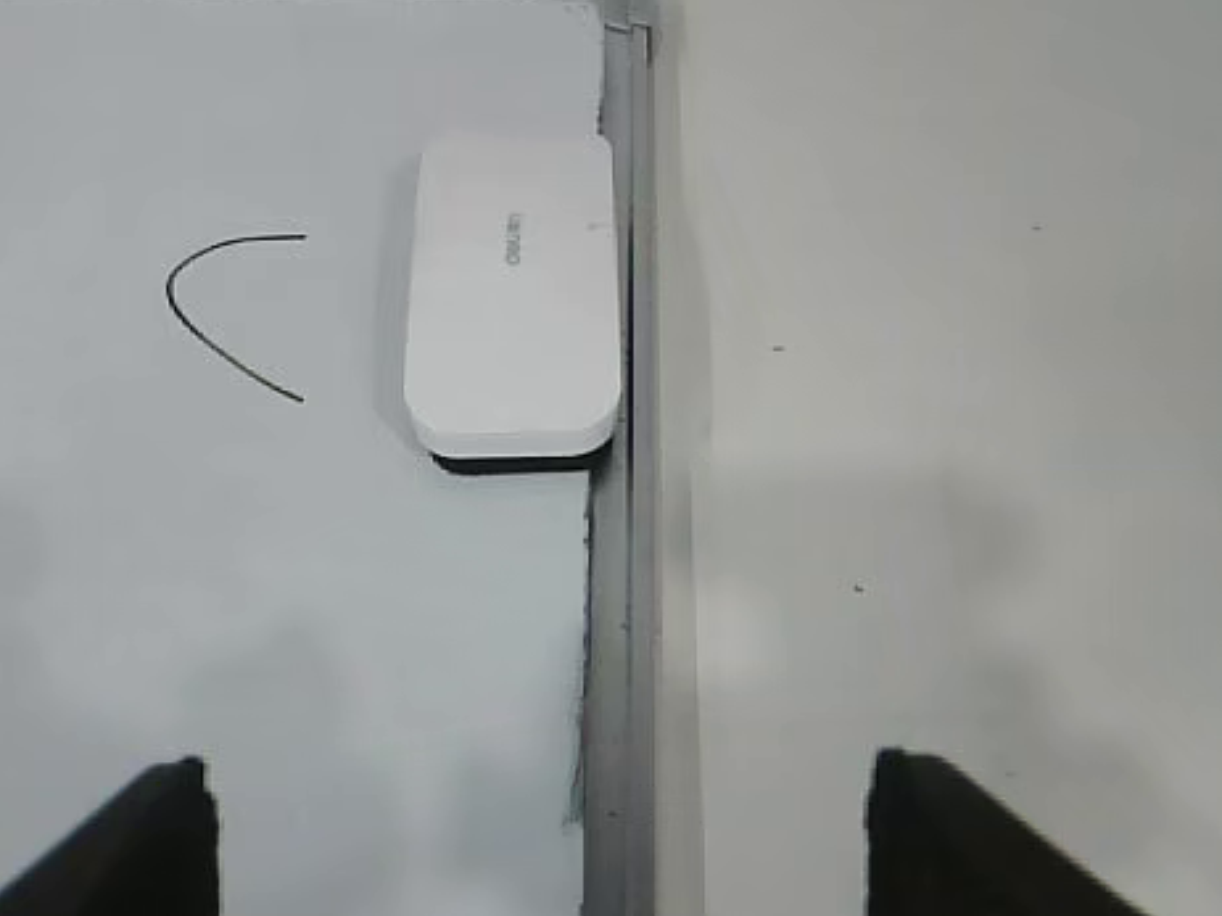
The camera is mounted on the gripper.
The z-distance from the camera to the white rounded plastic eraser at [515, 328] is 15.1 inches.
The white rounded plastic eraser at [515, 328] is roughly 2.5 inches across.
